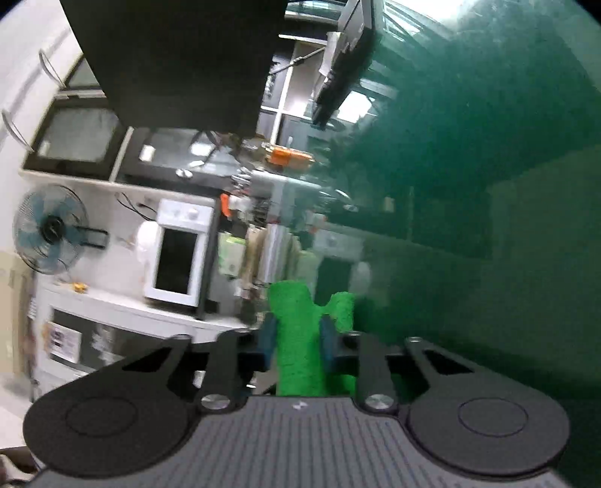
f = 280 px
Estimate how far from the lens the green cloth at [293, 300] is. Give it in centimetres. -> 16 centimetres
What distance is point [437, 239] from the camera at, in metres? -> 0.13 metres
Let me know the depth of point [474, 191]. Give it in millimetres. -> 105 millimetres
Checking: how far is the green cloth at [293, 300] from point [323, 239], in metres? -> 0.17 metres
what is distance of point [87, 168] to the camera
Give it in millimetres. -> 1153 millimetres
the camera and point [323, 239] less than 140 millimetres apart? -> No
